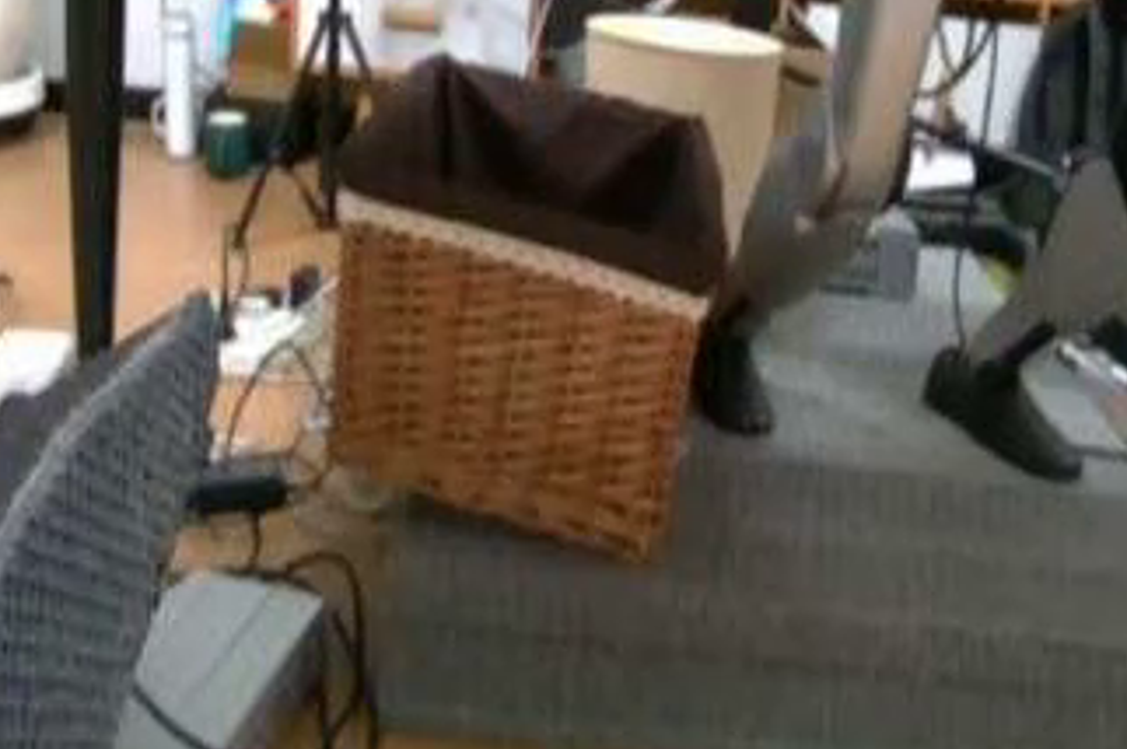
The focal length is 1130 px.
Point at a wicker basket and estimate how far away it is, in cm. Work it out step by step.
Position in the image: (512, 372)
Edges: (339, 330), (679, 429)
Apparent span = sqrt((679 - 339)^2 + (429 - 330)^2) = 354 px
Real span ≈ 29.0 cm
Distance = focal length * real span / apparent span = 1130 * 29.0 / 354 = 92.6 cm
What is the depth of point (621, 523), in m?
0.97
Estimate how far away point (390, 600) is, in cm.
93.3
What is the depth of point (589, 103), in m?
1.28
